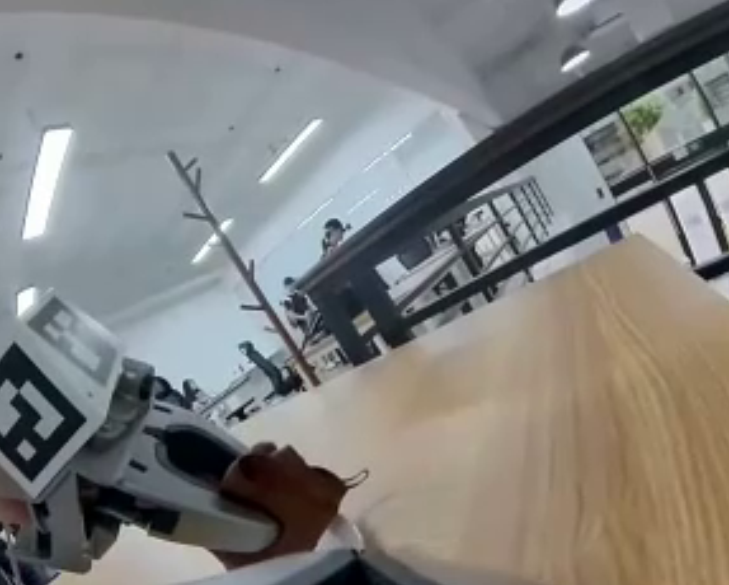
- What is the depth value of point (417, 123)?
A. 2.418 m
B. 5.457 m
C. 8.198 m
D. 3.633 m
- B
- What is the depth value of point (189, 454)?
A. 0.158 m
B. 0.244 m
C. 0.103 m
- B
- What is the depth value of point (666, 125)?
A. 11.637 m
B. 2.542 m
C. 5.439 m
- C
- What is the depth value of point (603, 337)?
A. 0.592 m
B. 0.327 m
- B
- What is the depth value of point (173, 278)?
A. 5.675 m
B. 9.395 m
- A
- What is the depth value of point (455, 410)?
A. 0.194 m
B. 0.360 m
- B
